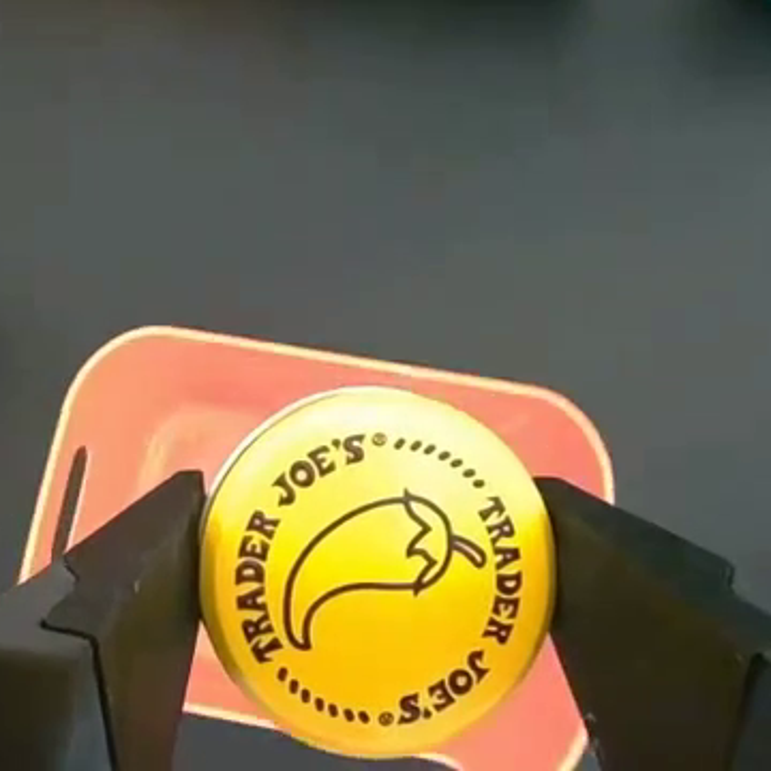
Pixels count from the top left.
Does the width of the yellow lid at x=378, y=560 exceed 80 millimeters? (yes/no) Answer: No.
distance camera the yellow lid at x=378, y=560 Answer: 90 millimeters.
